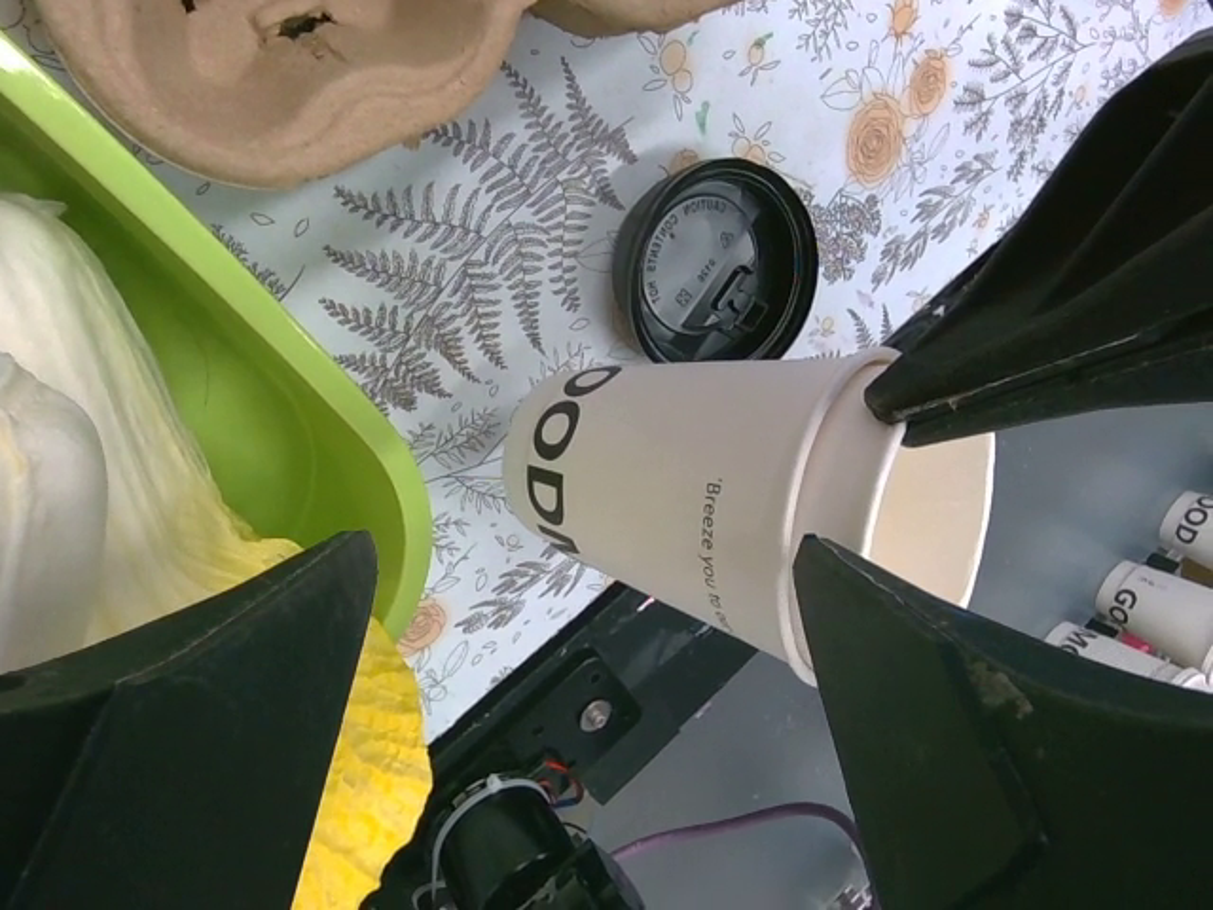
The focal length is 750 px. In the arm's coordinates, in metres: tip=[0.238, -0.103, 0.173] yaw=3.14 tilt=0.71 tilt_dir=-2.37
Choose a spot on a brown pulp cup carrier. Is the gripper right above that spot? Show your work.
Brown pulp cup carrier: at (251, 93)
Spot straight below the gripper: (363, 366)
Offset right in the image ≈ -0.032 m
Offset up in the image ≈ 0.088 m
Image right, in the arm's axes = (cos(yaw), sin(yaw)) = (cos(3.14), sin(3.14)) = (-1.000, 0.002)
Image up, in the arm's axes = (-sin(yaw), cos(yaw)) = (-0.002, -1.000)
Move = offset right × image right + offset up × image up = -0.032 × (-1.000, 0.002) + 0.088 × (-0.002, -1.000) = (0.032, -0.088) m
Goal = tip + move = (0.238, -0.103) + (0.032, -0.088) = (0.270, -0.191) m
Distance to move = √(0.032² + (-0.088)²) = 0.094 m
Lined up (within 0.02 m)? 0.094 ≥ 0.02, so no
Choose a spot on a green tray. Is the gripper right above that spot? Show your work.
Green tray: at (309, 463)
Spot straight below the gripper: (363, 366)
Offset right in the image ≈ -0.026 m
Offset up in the image ≈ -0.027 m
Image right, in the arm's axes = (cos(yaw), sin(yaw)) = (cos(3.14), sin(3.14)) = (-1.000, 0.002)
Image up, in the arm's axes = (-sin(yaw), cos(yaw)) = (-0.002, -1.000)
Move = offset right × image right + offset up × image up = -0.026 × (-1.000, 0.002) + (-0.027) × (-0.002, -1.000) = (0.026, 0.027) m
Goal = tip + move = (0.238, -0.103) + (0.026, 0.027) = (0.264, -0.076) m
Distance to move = √(0.026² + 0.027²) = 0.037 m
Lined up (within 0.02 m)? 0.037 ≥ 0.02, so no
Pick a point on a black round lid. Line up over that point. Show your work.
Black round lid: at (713, 270)
Spot straight below the gripper: (363, 366)
Offset right in the image ≈ 0.147 m
Offset up in the image ≈ 0.026 m
Image right, in the arm's axes = (cos(yaw), sin(yaw)) = (cos(3.14), sin(3.14)) = (-1.000, 0.002)
Image up, in the arm's axes = (-sin(yaw), cos(yaw)) = (-0.002, -1.000)
Move = offset right × image right + offset up × image up = 0.147 × (-1.000, 0.002) + 0.026 × (-0.002, -1.000) = (-0.147, -0.026) m
Goal = tip + move = (0.238, -0.103) + (-0.147, -0.026) = (0.091, -0.129) m
Distance to move = √((-0.147)² + (-0.026)²) = 0.149 m
Already lined up (within 0.02 m)? 0.149 ≥ 0.02, so no
